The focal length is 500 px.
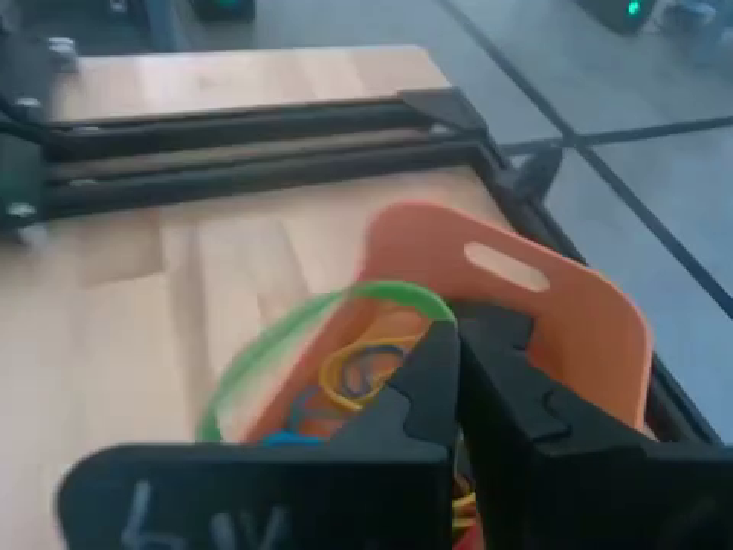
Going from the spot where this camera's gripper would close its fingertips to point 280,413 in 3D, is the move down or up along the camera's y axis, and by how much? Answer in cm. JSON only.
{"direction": "down", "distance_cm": 4.4}

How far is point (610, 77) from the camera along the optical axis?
2.24 m

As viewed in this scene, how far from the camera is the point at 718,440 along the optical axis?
25.6 cm

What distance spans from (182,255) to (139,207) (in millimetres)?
53

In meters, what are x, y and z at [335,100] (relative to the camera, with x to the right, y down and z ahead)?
(-0.024, -0.140, 0.400)

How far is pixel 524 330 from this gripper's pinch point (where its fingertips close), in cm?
16.2

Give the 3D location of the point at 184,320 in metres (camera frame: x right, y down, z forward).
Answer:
(-0.102, 0.025, 0.286)

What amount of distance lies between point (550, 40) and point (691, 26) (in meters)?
1.02

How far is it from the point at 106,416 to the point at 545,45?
8.625 ft

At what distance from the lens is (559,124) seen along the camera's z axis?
192.4 cm

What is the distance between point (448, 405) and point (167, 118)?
35.2 cm

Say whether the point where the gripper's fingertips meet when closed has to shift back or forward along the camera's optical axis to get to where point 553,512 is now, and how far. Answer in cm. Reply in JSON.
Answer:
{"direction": "back", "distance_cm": 5.6}

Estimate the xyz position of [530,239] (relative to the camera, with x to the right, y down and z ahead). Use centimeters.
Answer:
(12.0, -2.6, 35.3)

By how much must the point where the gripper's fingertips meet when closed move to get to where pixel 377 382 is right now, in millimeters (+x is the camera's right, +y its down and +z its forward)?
(-12, 38, 153)

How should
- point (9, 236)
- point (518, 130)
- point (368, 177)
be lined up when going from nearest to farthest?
point (9, 236) < point (368, 177) < point (518, 130)

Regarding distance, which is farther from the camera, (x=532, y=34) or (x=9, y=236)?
(x=532, y=34)

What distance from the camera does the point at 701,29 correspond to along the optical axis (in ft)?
8.87

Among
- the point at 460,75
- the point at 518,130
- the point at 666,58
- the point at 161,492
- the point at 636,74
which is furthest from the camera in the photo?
the point at 666,58

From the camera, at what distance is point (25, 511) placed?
22.0cm

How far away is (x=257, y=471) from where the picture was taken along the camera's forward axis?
34mm

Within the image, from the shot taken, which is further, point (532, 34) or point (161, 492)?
point (532, 34)

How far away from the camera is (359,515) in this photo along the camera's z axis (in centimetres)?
3.5

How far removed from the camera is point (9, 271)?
29.4cm

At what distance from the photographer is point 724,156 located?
6.339 feet

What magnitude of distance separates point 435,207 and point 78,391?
0.20m

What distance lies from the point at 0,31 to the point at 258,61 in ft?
0.61

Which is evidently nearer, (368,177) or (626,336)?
(626,336)
